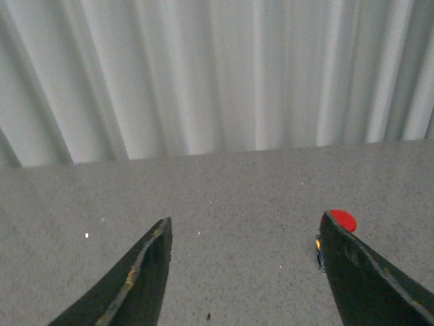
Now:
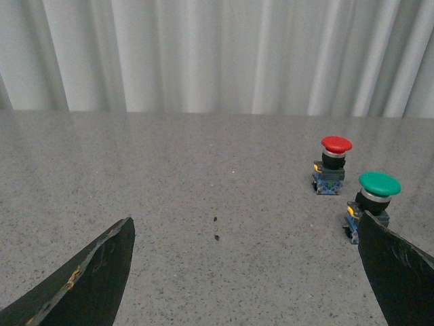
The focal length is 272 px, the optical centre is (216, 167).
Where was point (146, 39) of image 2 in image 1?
[138, 87]
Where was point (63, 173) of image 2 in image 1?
[61, 252]
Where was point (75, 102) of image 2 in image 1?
[78, 153]
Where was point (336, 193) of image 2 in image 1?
hidden
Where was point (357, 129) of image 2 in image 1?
[372, 160]
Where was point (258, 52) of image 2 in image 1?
[256, 87]
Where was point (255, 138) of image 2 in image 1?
[259, 185]
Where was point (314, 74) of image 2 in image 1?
[320, 102]
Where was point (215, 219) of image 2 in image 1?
[209, 313]
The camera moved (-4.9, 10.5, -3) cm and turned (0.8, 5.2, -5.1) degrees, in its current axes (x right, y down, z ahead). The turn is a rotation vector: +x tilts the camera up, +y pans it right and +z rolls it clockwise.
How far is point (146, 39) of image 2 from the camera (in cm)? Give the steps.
Match in image 1: (138, 87)
Lens distortion: small
With the camera's turn undone = (138, 87) rotated by (-0.8, -5.2, 5.1) degrees = (118, 81)
Shift in y = 81 - 39 = 42 px
Pixels from centre = 81 - 167 = -86 px
Depth = (focal length * move down - pixels from centre * move ahead) / shift = (272 * 10.5 - (-86) * (-3)) / 42 = (2856 - 258) / 42 = 2598 / 42 = 61.9 cm
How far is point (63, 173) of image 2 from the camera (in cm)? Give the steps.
Match in image 1: (61, 252)
Lens distortion: small
With the camera's turn undone = (61, 252) rotated by (-0.8, -5.2, 5.1) degrees = (18, 245)
Shift in y = 245 - 173 = 72 px
Pixels from centre = 245 - 167 = 78 px
Depth = (focal length * move down - pixels from centre * move ahead) / shift = (272 * 10.5 - 78 * (-3)) / 72 = (2856 - (-234)) / 72 = 3090 / 72 = 42.9 cm
